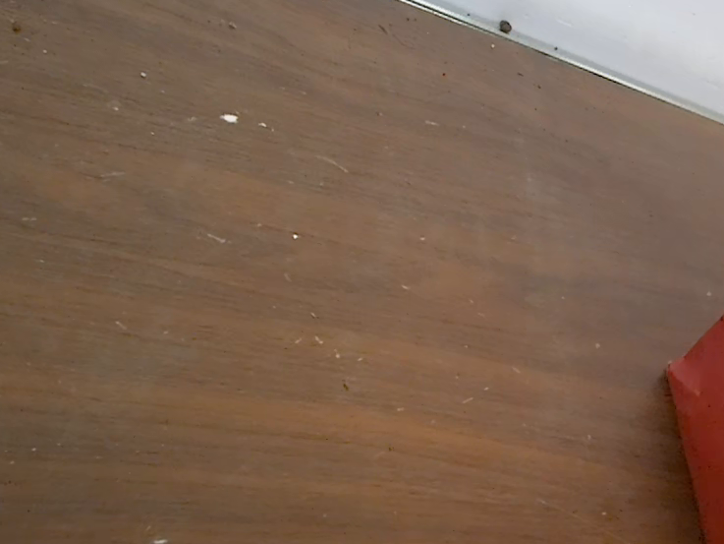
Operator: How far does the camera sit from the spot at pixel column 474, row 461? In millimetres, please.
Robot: 225 millimetres
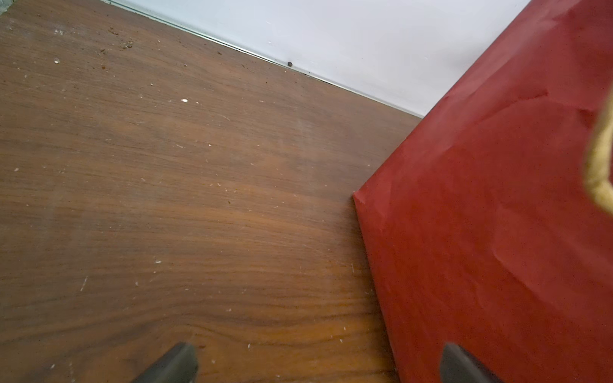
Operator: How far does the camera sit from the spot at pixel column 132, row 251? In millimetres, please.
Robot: 182 millimetres
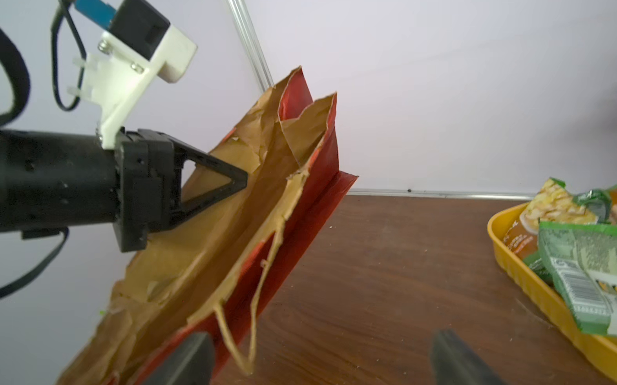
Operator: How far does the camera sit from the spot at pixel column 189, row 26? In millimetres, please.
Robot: 580 millimetres
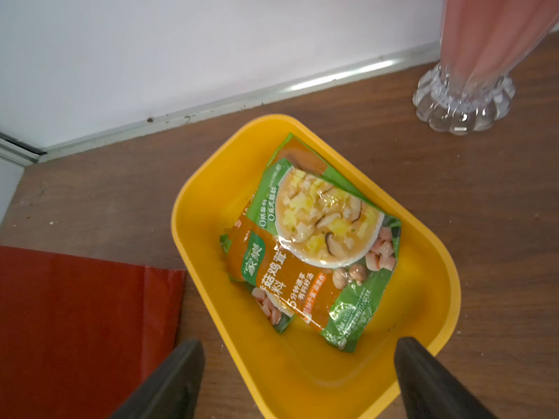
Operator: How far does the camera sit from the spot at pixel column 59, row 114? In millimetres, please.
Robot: 452 millimetres
